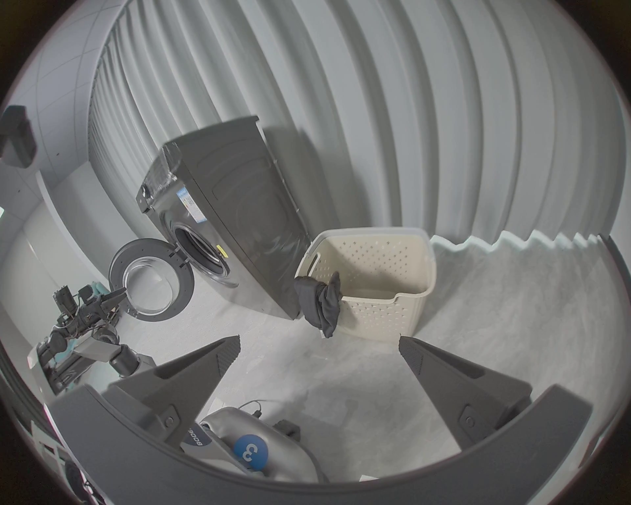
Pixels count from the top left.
Camera-to-grey washing machine seen at column 243, row 198 range? (in mm) No need to be exact.

Estimated at 531 mm.

I'd like the distance from the camera to the cream laundry basket seen at column 414, row 263. (in mm) No need to be exact.

It's roughly 550 mm from the lens.

depth check: the spot at column 361, row 318 beyond the spot at column 461, row 248?

No.

